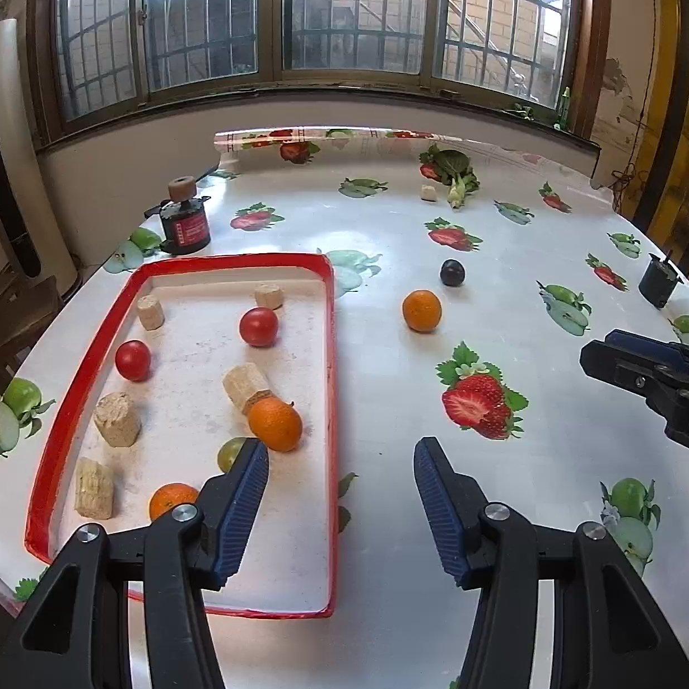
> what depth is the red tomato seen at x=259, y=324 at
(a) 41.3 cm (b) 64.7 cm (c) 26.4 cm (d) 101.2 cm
(c)
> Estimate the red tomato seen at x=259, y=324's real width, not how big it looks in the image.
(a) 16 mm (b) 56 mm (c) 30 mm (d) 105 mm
(c)
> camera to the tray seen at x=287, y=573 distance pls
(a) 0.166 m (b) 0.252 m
(a)
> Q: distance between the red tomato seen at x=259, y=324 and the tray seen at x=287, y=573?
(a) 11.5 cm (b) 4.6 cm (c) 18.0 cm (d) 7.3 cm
(c)
